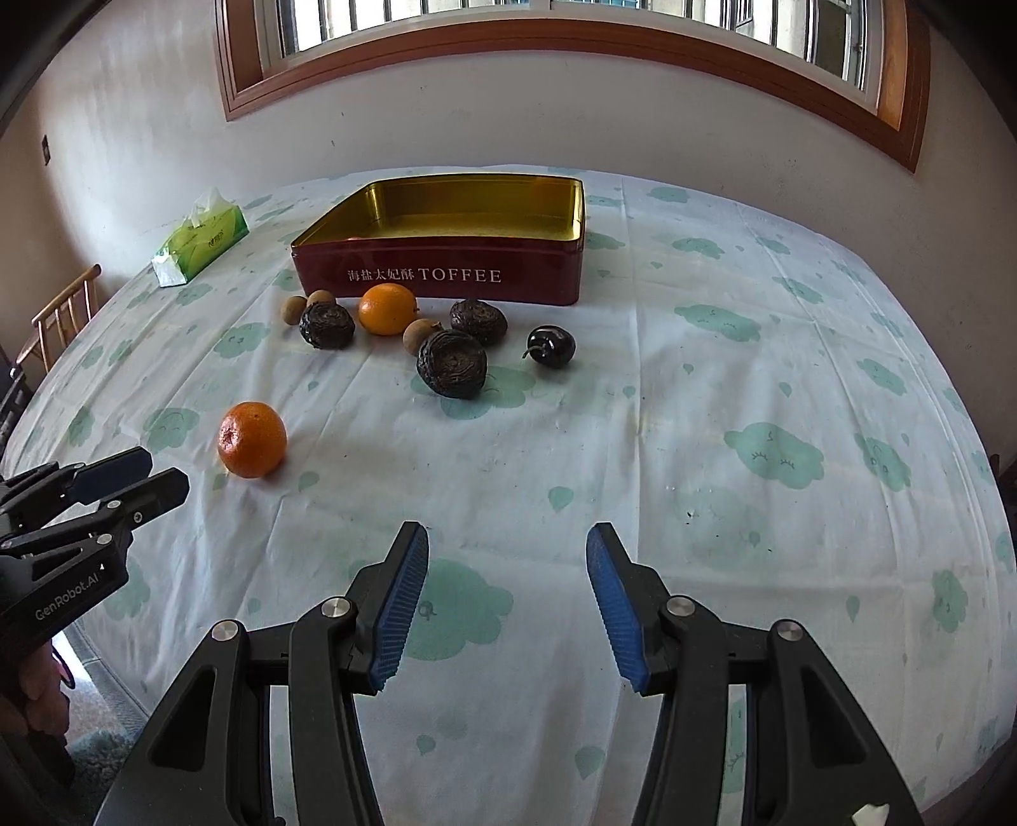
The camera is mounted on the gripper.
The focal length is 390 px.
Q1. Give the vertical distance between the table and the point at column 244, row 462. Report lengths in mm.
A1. 21 mm

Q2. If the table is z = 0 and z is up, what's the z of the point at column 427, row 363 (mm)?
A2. 23 mm

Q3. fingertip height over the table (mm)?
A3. 35 mm

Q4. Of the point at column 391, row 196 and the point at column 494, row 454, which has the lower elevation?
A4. the point at column 494, row 454

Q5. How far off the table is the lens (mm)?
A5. 160 mm

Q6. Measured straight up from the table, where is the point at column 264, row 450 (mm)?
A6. 21 mm

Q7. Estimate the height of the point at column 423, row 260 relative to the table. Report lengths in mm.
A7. 32 mm

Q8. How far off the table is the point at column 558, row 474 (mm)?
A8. 0 mm

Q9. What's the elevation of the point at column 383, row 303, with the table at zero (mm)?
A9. 26 mm

